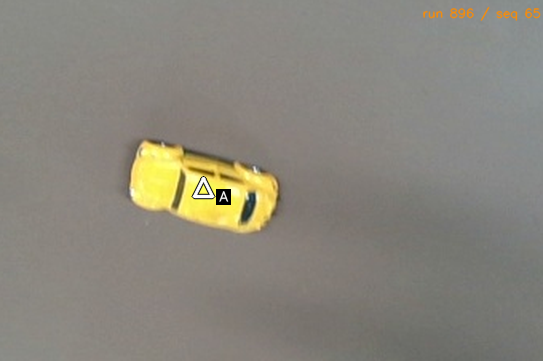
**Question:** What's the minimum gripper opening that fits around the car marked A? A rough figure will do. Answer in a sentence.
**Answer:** Width-wise, the car marked A comes in at 49 mm.

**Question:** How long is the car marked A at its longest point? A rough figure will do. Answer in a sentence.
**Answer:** The physical length of the car marked A comes to roughly 105 mm.

